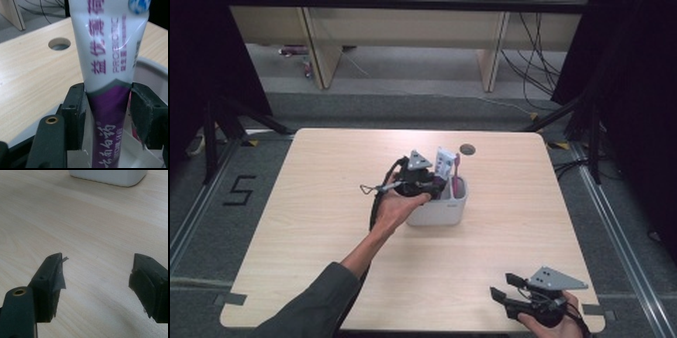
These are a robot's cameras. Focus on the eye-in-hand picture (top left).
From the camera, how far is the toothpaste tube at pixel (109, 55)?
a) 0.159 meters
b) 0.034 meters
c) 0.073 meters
c)
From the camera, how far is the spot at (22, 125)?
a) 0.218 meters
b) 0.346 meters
a)
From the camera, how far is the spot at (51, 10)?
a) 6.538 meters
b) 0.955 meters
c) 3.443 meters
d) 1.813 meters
d)
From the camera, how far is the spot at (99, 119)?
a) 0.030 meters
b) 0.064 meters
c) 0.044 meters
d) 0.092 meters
d)
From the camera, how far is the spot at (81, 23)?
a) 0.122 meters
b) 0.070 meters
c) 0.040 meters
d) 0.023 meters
b)
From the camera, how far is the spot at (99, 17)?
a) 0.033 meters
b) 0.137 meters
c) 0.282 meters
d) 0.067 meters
d)
